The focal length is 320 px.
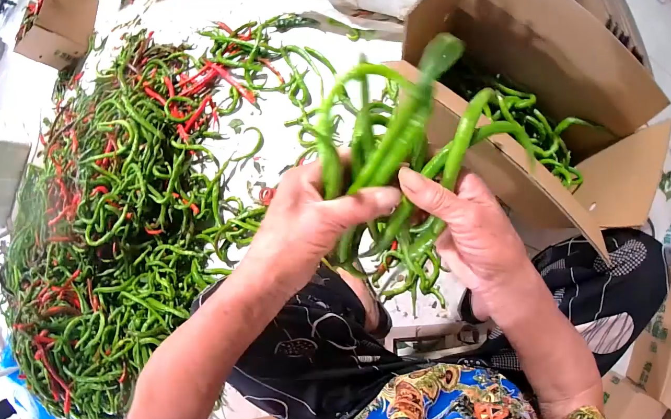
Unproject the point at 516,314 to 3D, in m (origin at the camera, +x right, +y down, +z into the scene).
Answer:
(0.157, 0.085, 0.232)

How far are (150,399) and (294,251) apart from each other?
187mm

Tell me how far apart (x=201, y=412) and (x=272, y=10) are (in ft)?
2.969

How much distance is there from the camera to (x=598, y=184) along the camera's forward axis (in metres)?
0.389

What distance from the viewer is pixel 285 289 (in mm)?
235

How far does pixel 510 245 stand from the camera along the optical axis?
0.213 meters

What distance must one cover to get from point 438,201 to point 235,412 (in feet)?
2.813

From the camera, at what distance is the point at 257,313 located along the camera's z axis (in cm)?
23.5

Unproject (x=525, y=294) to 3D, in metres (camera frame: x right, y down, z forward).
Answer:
(0.155, 0.064, 0.220)

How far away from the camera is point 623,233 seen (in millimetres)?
295

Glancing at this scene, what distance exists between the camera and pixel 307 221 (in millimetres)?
225

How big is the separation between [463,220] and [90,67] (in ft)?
4.416

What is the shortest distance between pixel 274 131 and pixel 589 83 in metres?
0.657

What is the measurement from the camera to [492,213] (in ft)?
0.705

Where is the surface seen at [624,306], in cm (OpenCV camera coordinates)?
(33.5, 9.6, 24.2)

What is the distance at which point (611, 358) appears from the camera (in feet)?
0.875

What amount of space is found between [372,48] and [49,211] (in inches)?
38.28

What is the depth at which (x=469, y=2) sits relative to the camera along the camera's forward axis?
1.299 ft
